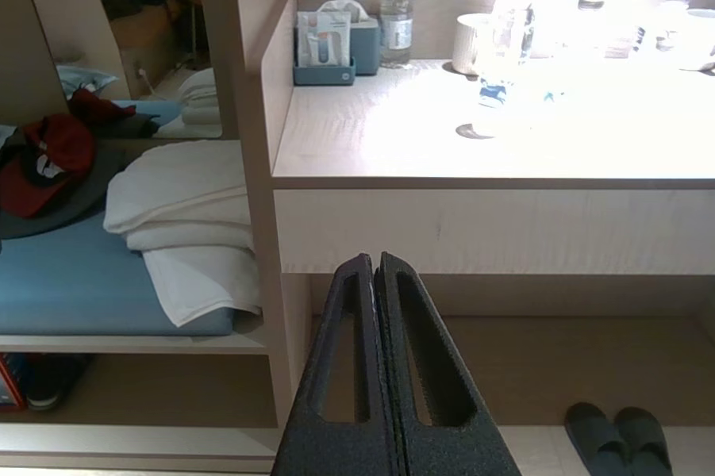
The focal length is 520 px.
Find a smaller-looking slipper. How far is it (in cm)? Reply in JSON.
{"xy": [600, 445], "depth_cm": 116.8}
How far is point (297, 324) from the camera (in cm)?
104.5
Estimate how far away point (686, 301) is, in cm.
148.1
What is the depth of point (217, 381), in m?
1.300
